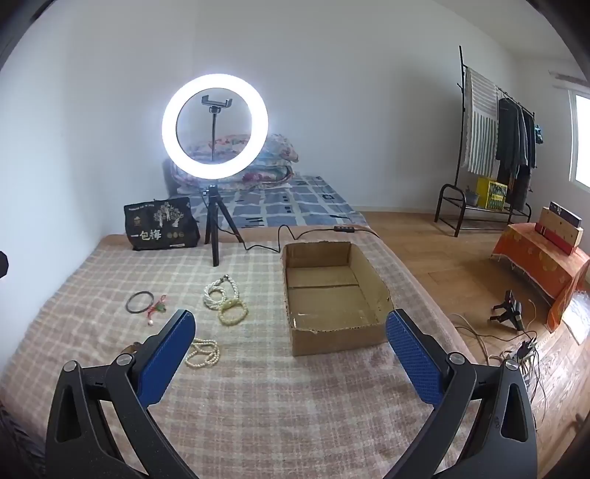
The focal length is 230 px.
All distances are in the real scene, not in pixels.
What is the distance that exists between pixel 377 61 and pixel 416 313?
192.2 cm

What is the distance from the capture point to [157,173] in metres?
1.063

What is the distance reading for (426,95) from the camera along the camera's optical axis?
1.412 m

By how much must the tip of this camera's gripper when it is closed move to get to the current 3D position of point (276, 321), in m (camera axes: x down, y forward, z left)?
(0.099, 0.258, 0.025)

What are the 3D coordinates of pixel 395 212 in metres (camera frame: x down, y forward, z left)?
(-0.296, 1.918, -0.965)

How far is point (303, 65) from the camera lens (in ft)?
4.331

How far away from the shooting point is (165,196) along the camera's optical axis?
1181 mm

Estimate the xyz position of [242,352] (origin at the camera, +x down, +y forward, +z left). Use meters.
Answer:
(0.169, 0.323, 0.076)

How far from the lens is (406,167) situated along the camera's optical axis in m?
1.742

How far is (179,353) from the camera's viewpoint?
3.25 inches

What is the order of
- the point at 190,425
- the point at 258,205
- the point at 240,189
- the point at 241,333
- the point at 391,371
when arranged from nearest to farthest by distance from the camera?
the point at 190,425 < the point at 391,371 < the point at 241,333 < the point at 258,205 < the point at 240,189

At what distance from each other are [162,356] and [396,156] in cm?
205.5

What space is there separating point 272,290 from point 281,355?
16.2cm

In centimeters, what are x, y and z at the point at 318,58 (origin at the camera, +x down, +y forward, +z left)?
(-142.5, 129.5, -21.4)

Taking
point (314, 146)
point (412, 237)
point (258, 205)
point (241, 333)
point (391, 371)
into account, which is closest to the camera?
point (391, 371)

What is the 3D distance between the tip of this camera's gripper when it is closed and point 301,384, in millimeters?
215

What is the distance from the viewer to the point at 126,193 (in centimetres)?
78.5

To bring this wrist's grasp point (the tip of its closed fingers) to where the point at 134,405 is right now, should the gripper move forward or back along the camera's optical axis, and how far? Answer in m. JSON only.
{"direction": "back", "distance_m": 0.089}

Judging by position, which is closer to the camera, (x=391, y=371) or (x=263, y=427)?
(x=263, y=427)

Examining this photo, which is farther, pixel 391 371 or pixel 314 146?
pixel 314 146

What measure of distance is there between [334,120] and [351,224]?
1187mm

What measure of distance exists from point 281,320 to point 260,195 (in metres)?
0.900

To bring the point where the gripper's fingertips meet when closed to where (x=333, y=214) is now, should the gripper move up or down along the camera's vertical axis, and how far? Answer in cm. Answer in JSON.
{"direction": "up", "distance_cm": 16.1}

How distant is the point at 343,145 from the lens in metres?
1.654

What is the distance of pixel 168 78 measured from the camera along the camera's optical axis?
958 millimetres

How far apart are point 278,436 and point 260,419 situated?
1.31 inches

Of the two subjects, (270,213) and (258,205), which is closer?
(270,213)
